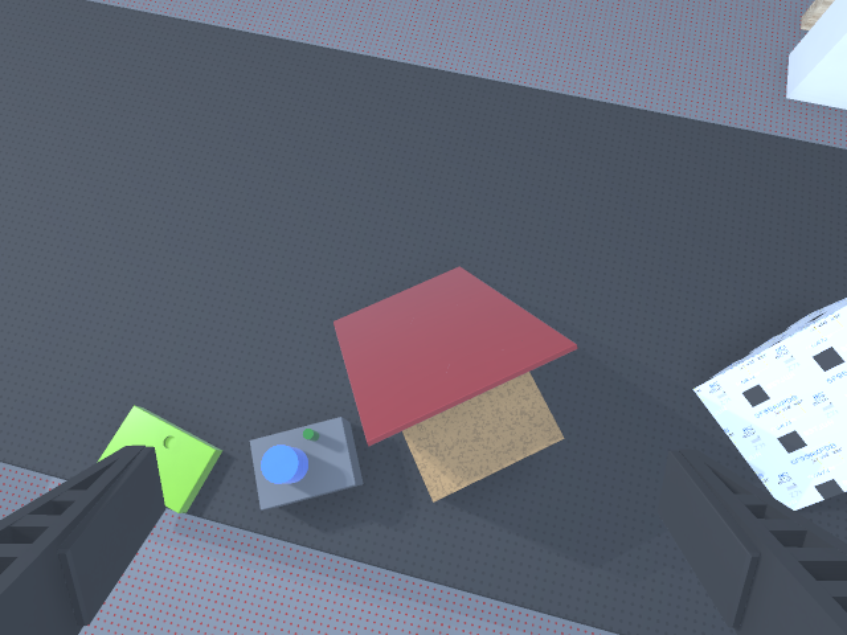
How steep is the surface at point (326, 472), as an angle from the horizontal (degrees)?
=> Approx. 0°
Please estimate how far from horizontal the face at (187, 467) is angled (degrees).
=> Approx. 0°
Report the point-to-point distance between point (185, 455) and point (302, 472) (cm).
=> Approx. 14 centimetres
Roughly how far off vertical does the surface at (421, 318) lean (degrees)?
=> Approx. 37°
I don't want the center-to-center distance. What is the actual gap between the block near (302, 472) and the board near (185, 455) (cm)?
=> Approx. 4 centimetres
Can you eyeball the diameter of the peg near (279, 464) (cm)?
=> Approx. 3 centimetres
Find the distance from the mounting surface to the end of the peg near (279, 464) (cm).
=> Approx. 4 centimetres
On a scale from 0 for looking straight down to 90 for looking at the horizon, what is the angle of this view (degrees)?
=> Approx. 17°
